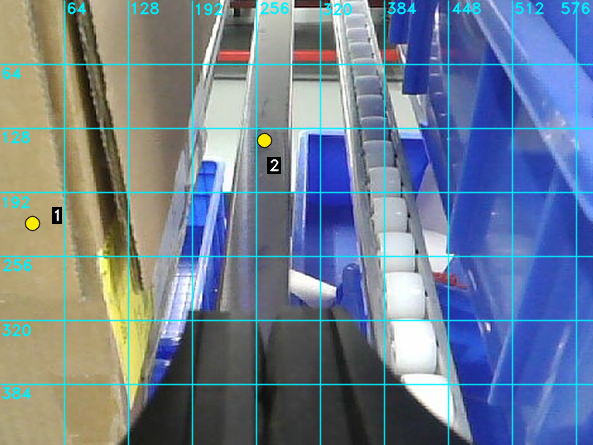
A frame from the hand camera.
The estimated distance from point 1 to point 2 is 323 millimetres.
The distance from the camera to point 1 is 176 millimetres.
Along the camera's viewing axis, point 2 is 488 millimetres out.
